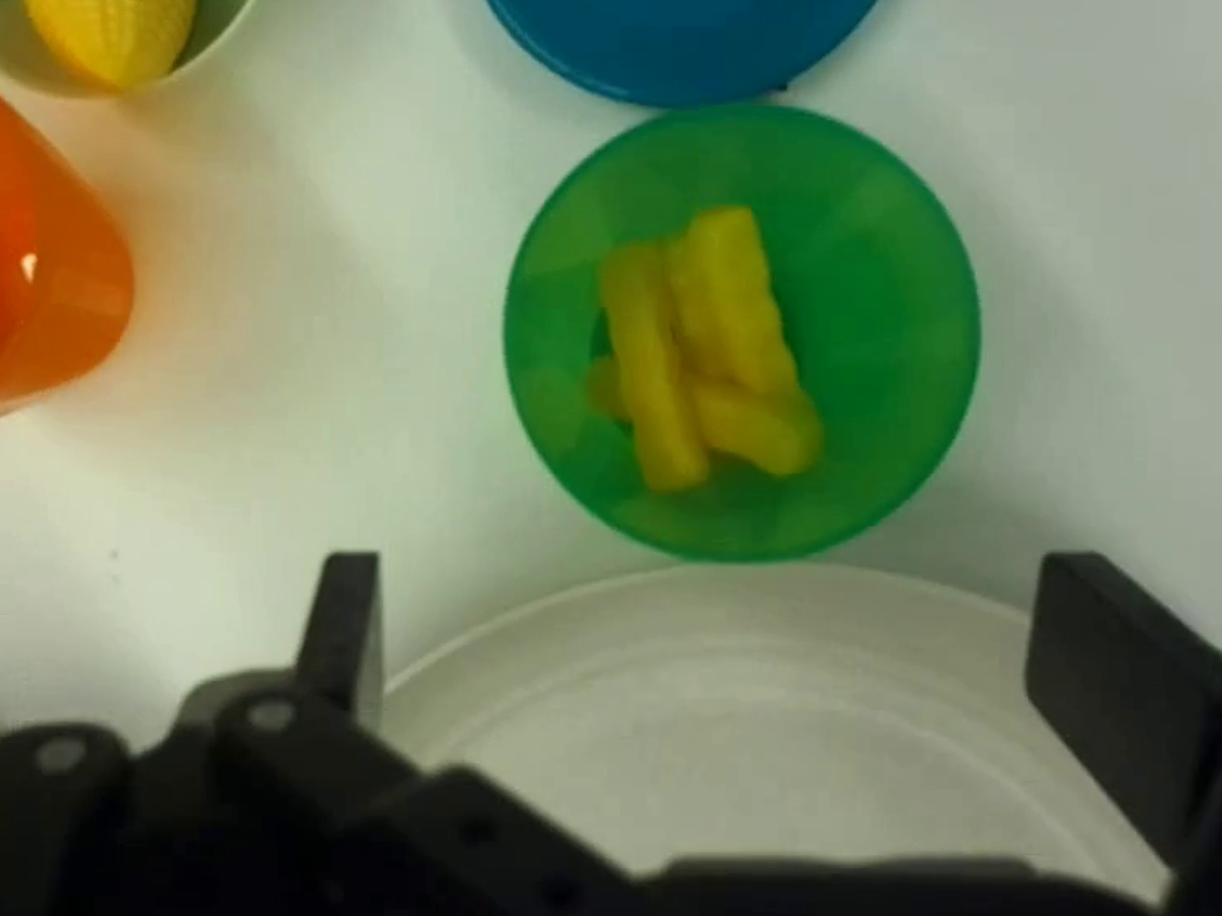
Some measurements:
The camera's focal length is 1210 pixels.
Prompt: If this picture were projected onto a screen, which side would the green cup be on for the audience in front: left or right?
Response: right

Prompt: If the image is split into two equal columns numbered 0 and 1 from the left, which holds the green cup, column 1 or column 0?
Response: column 1

